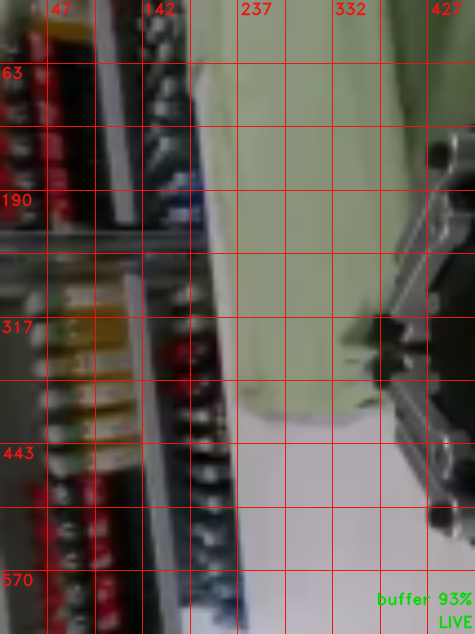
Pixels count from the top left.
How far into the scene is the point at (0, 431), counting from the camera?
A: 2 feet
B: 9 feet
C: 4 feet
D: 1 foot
C: 4 feet

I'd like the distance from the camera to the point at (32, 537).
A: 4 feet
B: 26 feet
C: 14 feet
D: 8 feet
A: 4 feet

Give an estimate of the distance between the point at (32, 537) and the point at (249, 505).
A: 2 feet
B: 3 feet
B: 3 feet

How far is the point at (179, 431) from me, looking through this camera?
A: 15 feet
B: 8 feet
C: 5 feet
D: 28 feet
C: 5 feet

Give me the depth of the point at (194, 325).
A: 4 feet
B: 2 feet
A: 4 feet

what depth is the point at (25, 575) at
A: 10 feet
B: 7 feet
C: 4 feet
C: 4 feet

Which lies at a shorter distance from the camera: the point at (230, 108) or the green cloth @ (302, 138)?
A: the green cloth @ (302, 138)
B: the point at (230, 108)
A: the green cloth @ (302, 138)

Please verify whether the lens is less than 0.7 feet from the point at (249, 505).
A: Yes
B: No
B: No

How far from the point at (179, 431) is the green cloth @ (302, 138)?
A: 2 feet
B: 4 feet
B: 4 feet

